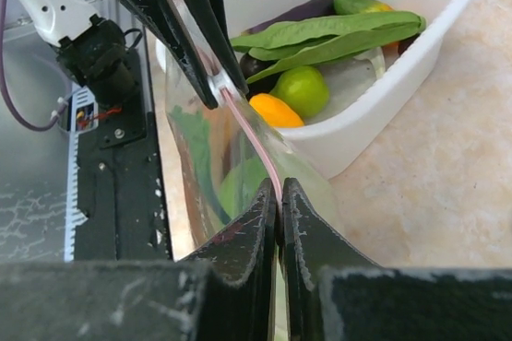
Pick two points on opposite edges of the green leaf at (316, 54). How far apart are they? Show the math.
Actual size ≈ 22.2 cm
Edges: (259, 72), (421, 23)
Size in the image = sqrt((421 - 259)^2 + (72 - 23)^2) = 169 px
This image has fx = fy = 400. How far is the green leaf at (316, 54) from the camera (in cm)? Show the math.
Depth = focal length * actual size / size in the image = 400 * 22.2 / 169 = 52.5 cm
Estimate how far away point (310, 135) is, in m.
0.357
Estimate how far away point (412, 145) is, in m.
0.504
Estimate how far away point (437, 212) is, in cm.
45.0
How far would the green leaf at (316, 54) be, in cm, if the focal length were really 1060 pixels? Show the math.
Depth = focal length * actual size / size in the image = 1060 * 22.2 / 169 = 139.2 cm
